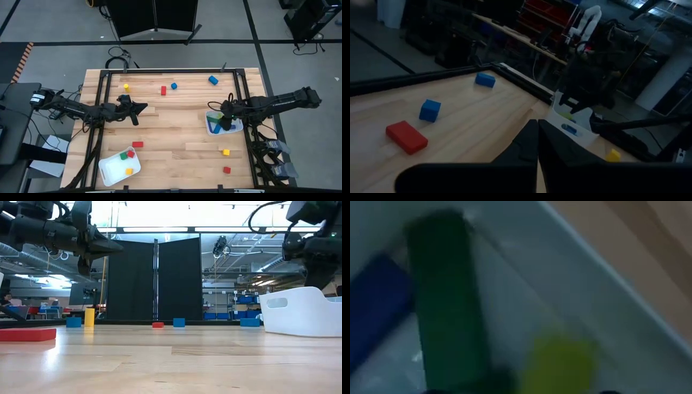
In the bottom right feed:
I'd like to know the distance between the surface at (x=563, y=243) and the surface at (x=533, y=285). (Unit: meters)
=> 0.068
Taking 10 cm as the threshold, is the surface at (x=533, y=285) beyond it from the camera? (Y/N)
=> Y
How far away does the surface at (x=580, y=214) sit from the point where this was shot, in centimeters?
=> 18.7
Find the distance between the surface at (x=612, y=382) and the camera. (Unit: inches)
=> 6.8
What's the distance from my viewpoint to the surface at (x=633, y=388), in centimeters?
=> 17.0
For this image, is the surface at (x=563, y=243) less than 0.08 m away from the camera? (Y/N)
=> N
